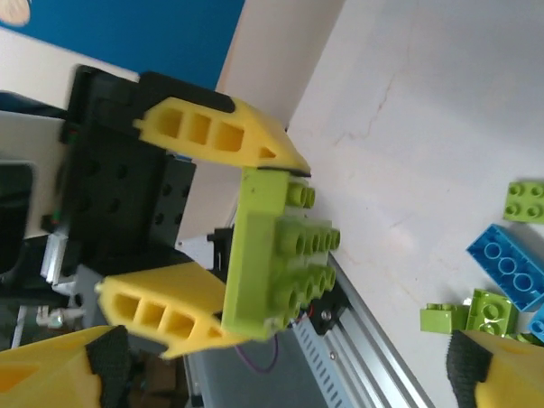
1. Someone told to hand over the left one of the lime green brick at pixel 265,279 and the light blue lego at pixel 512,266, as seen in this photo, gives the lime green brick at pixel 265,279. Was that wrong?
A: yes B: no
B
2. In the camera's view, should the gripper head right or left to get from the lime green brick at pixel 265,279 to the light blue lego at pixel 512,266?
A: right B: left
A
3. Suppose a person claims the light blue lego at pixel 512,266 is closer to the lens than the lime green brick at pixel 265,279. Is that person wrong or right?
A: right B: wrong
B
